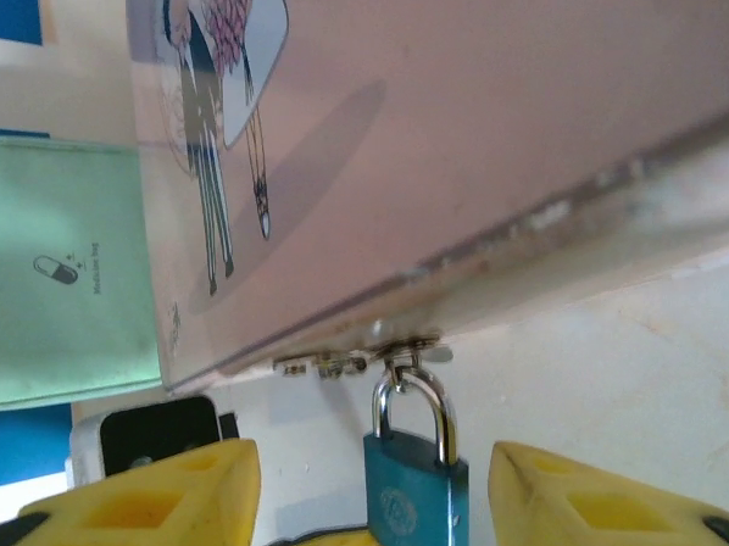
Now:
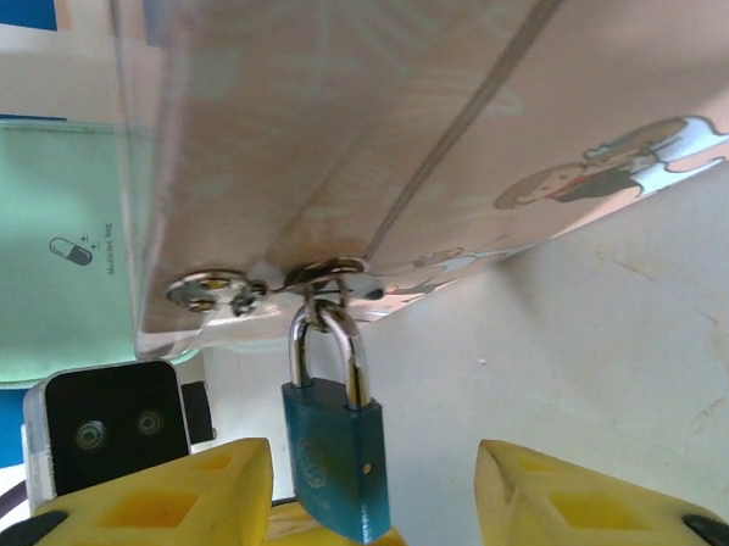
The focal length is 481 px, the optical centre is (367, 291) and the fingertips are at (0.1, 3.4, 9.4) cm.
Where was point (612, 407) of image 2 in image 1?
[630, 446]
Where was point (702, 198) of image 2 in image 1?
[715, 279]
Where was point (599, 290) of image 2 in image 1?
[619, 345]
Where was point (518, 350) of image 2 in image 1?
[540, 391]
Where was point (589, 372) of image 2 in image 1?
[608, 414]
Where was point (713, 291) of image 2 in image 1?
[723, 354]
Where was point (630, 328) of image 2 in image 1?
[648, 379]
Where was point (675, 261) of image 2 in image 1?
[691, 327]
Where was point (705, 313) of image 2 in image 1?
[716, 371]
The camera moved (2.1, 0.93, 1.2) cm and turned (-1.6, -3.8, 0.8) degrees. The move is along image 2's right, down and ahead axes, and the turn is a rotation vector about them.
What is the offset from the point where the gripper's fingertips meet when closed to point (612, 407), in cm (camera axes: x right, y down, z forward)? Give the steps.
In image 1: (630, 446)
Lens distortion: small
Corrected for the turn = (630, 446) rotated by (1.6, 3.8, -0.8) degrees = (673, 433)
Shift in x = 673 - 612 = 61 px
Pixels from centre = 673 - 367 = 306 px
Depth = (focal length * move right - pixels from centre * move ahead) / shift = (481 * 2.1 - 306 * 1.2) / 61 = (1010.1 - 367.2) / 61 = 642.9 / 61 = 10.5 cm
Right of the camera = (x - centre x) * depth / focal length = (612 - 367) * 10.5 / 481 = 5.3 cm
Down from the camera = (y - centre y) * depth / focal length = (407 - 291) * 10.5 / 481 = 2.5 cm
From the fingertips = (right, down, depth) - fingertips = (5.3, 2.5, 10.5) - (0.1, 3.4, 9.4) = (5.2, -0.9, 1.1) cm
Between the fingers? no
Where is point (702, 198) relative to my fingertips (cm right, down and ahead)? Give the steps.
In image 1: (715, 279)
Lens distortion: small
Corrected for the turn = (715, 279) rotated by (1.6, 3.8, -0.8) degrees = (766, 259)
Shift in x = 766 - 702 = 64 px
Pixels from centre = 766 - 367 = 399 px
Depth = (focal length * move right - pixels from centre * move ahead) / shift = (481 * 2.1 - 399 * 1.2) / 64 = (1010.1 - 478.8) / 64 = 531.3 / 64 = 8.3 cm
Right of the camera = (x - centre x) * depth / focal length = (702 - 367) * 8.3 / 481 = 5.8 cm
Down from the camera = (y - centre y) * depth / focal length = (198 - 291) * 8.3 / 481 = -1.6 cm
From the fingertips = (right, down, depth) - fingertips = (5.8, -1.6, 8.3) - (0.1, 3.4, 9.4) = (5.7, -5.0, -1.1) cm
Between the fingers? no
